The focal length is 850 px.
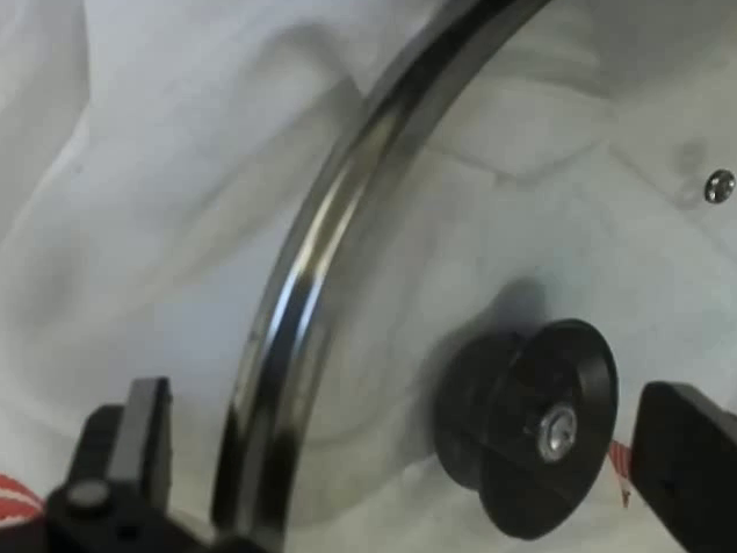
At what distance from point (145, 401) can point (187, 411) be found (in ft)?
0.22

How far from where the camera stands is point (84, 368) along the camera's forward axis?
0.627 ft

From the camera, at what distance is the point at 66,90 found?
0.18m

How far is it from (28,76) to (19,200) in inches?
1.12

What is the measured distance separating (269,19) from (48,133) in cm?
5.9

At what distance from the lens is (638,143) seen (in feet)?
0.80

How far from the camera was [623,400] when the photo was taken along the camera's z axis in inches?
10.97

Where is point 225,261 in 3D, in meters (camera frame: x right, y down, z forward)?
(-0.033, -0.003, 0.194)

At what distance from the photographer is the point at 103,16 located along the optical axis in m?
0.16

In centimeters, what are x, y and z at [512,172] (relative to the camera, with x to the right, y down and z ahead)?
(3.4, -2.5, 21.7)

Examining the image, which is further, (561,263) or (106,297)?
(561,263)

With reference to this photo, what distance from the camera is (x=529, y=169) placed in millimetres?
220

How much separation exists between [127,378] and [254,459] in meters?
0.06

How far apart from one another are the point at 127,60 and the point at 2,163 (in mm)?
41

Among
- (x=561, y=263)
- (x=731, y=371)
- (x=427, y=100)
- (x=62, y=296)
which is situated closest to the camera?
(x=427, y=100)

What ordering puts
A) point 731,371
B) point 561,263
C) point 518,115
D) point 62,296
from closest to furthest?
1. point 62,296
2. point 518,115
3. point 561,263
4. point 731,371

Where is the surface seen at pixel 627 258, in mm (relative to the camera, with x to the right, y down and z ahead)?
(72, -5, 257)

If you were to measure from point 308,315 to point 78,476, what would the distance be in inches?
1.85

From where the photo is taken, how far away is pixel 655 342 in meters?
0.28

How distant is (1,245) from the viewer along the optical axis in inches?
7.20

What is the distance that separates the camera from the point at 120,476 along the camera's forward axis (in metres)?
0.12

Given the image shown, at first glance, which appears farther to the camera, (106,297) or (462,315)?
(462,315)

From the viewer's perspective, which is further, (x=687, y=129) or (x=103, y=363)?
(x=687, y=129)
